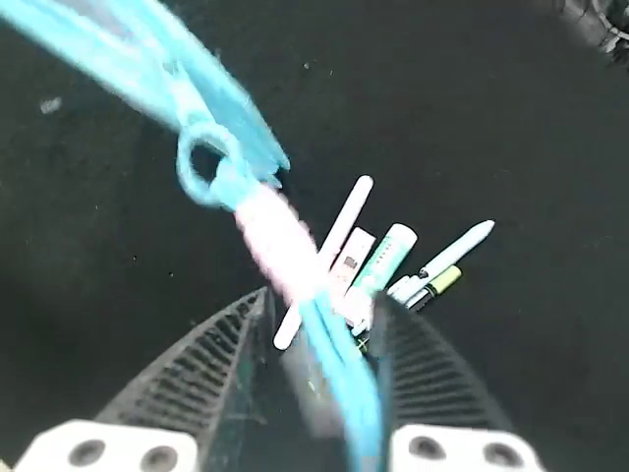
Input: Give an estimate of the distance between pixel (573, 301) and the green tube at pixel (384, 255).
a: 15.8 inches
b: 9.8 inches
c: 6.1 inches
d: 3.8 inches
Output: c
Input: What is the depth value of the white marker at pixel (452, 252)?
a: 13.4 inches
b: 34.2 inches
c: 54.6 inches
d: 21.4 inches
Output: a
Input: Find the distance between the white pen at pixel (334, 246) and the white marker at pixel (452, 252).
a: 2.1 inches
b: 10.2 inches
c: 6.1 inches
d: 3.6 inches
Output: d
